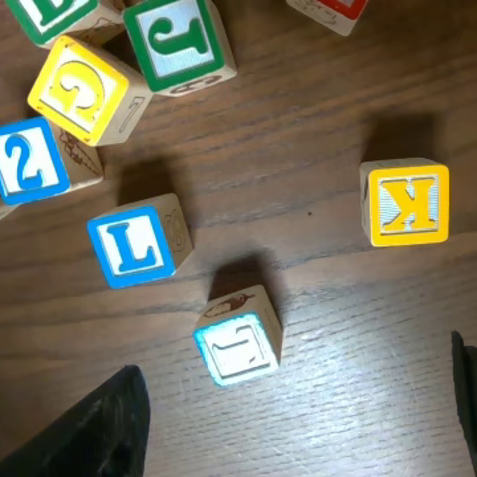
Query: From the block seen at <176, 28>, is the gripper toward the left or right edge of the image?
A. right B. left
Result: A. right
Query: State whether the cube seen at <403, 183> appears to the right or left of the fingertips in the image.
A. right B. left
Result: A. right
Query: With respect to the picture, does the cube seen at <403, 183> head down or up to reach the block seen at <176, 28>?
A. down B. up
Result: B. up
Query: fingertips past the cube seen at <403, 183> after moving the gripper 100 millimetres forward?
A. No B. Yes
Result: B. Yes
